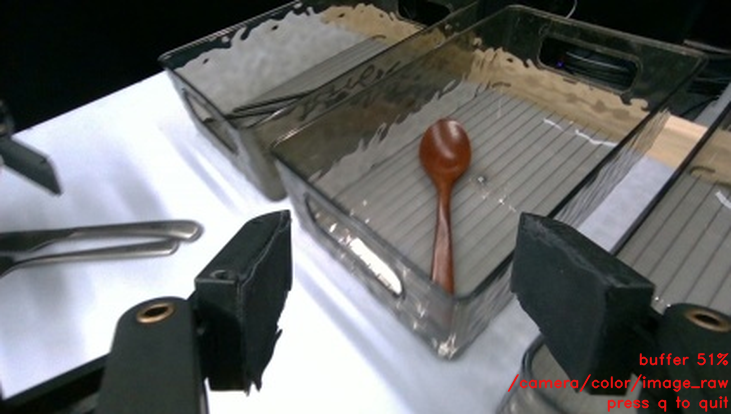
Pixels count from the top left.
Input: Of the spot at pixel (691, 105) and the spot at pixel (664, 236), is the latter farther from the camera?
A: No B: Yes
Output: A
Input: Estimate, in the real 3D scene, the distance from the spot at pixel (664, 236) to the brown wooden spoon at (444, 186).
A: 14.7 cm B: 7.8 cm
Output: A
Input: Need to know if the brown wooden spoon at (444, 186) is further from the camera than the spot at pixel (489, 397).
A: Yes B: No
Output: A
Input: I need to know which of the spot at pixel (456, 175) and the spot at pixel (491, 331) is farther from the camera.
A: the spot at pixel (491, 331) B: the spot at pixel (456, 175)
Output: B
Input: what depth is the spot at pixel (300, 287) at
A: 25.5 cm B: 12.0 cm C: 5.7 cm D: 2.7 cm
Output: A
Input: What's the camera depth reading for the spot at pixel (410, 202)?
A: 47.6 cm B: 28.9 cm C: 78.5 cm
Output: B
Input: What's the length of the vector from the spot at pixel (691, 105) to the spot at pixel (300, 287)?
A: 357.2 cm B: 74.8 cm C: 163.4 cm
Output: C
